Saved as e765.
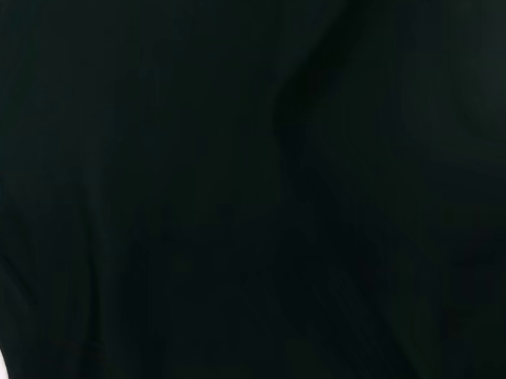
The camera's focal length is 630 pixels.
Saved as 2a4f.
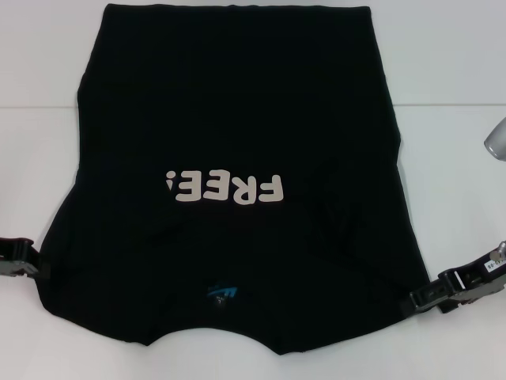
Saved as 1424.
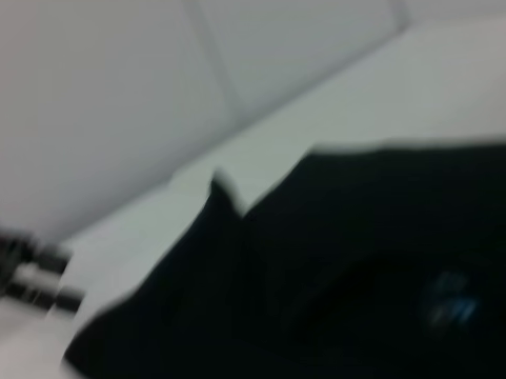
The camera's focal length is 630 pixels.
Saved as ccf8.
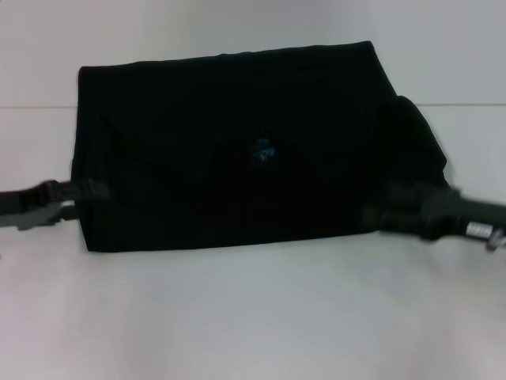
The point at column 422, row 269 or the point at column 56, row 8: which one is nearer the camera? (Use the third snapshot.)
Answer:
the point at column 422, row 269
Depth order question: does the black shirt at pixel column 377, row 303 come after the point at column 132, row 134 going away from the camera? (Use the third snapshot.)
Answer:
nope
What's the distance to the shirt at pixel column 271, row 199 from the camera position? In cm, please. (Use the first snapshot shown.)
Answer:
23.1 cm
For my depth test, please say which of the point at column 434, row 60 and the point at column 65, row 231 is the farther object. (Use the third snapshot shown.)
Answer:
the point at column 434, row 60
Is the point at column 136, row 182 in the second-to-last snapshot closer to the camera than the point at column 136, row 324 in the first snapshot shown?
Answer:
nope
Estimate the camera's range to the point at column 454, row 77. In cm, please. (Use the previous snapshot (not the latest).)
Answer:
91.3 cm
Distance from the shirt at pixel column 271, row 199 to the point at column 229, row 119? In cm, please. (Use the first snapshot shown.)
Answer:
3.7 cm
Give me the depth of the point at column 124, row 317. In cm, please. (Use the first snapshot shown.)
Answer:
25.6 cm
